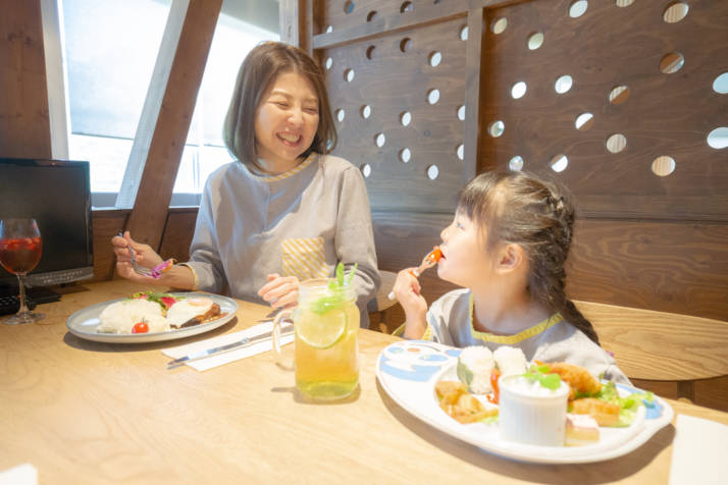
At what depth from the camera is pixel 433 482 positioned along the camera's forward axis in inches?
19.4

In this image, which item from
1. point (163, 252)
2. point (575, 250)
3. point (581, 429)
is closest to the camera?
point (581, 429)

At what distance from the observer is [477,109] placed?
70.9 inches

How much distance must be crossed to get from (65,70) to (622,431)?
3130 millimetres

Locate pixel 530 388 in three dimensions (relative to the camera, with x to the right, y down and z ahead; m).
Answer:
(0.20, 0.18, 0.53)

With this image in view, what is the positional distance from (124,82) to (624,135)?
290cm

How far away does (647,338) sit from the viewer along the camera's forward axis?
104 centimetres

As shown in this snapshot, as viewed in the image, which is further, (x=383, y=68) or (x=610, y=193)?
(x=383, y=68)

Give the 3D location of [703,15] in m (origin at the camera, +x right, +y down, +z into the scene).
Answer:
(1.06, -0.71, 1.35)

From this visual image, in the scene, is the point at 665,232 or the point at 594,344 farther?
the point at 665,232

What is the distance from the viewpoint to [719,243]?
52.9 inches

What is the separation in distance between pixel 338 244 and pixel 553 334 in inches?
30.4

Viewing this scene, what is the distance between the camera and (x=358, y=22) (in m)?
2.23

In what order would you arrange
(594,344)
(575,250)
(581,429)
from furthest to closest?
1. (575,250)
2. (594,344)
3. (581,429)

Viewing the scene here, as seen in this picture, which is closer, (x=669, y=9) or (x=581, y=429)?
(x=581, y=429)

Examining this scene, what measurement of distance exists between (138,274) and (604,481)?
52.2 inches

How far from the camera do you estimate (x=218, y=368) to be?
32.2 inches

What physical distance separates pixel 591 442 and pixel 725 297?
3.87ft

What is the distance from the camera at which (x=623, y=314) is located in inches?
42.3

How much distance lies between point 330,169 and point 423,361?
0.94 metres

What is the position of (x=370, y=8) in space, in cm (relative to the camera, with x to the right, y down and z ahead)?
(3, -118, 217)

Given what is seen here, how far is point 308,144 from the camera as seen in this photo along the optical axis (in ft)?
4.96

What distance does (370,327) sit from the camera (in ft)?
7.06
